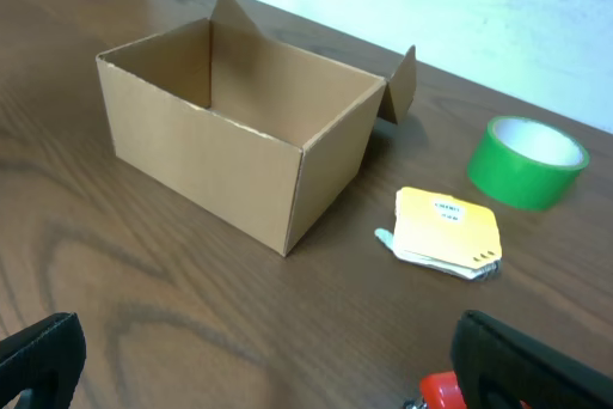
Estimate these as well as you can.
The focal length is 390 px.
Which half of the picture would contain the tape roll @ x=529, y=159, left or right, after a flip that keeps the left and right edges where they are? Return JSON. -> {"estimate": "right"}
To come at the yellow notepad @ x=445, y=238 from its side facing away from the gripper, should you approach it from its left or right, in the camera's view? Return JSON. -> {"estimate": "right"}
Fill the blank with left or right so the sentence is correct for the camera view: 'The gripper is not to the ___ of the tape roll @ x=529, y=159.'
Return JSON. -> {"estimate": "right"}
